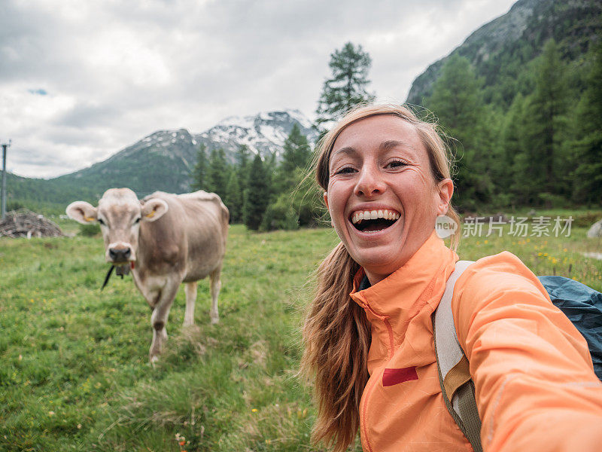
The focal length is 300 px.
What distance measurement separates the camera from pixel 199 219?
620cm

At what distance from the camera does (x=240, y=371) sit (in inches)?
137

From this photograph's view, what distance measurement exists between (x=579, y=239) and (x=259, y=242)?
12706 millimetres

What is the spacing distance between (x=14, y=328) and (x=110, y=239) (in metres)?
3.32

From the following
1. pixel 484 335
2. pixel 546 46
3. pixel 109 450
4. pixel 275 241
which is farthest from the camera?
pixel 546 46

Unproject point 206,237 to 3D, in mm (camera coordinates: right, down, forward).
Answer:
(-1932, 239, 6102)

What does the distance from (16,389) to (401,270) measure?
5.16 meters

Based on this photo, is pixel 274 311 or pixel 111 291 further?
pixel 111 291

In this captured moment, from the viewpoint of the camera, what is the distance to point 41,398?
3.62m

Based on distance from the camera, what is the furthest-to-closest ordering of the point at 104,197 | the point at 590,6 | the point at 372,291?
1. the point at 590,6
2. the point at 104,197
3. the point at 372,291

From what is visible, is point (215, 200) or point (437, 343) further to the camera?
point (215, 200)

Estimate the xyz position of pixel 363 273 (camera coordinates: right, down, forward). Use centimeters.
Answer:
(37, 28, 177)

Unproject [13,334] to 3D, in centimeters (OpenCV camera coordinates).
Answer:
(-490, 186, 509)

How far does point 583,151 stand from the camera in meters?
20.4

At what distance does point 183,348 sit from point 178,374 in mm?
778

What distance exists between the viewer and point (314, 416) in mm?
2523

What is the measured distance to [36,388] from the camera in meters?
3.91

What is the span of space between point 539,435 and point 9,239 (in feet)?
73.7

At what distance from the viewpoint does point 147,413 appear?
9.94 feet

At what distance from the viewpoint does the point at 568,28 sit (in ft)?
235

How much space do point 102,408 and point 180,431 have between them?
1.28 metres

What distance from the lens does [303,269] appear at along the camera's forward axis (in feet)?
27.8

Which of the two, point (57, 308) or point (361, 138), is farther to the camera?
point (57, 308)
